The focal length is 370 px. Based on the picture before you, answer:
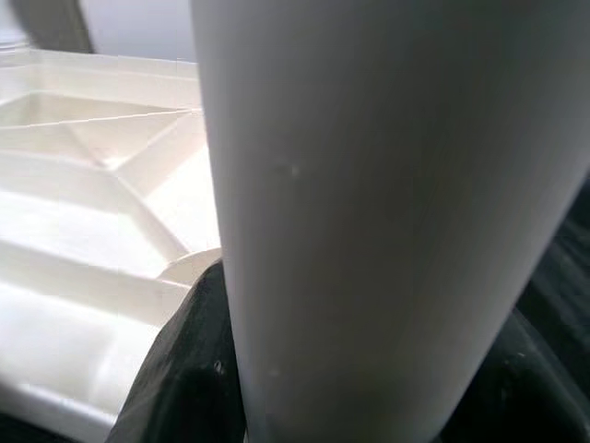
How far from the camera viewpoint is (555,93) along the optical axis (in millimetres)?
43

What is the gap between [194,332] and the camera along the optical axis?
60mm

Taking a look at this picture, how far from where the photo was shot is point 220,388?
5.7cm

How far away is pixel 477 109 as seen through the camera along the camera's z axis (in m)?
0.04

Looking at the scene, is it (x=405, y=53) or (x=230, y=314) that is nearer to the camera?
(x=405, y=53)

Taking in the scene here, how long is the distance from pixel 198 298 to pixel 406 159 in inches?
1.67

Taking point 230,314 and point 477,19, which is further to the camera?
point 230,314

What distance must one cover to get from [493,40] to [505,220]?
24 millimetres

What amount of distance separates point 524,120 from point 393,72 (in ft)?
0.06

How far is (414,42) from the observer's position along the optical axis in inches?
1.59

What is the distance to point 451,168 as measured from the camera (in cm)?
4.6

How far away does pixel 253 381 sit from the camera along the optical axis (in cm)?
6.1

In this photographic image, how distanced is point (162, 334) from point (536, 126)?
0.206ft

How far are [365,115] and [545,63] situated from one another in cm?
2.1

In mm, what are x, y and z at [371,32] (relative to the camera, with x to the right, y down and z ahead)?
(8, -20, 40)

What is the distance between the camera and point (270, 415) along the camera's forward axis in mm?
62

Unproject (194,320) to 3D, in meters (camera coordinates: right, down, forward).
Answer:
(-0.017, 0.017, 0.062)

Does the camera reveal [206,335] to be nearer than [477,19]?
No

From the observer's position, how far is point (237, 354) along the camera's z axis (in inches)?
2.43

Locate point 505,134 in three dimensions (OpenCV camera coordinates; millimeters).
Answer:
(25, -10, 45)
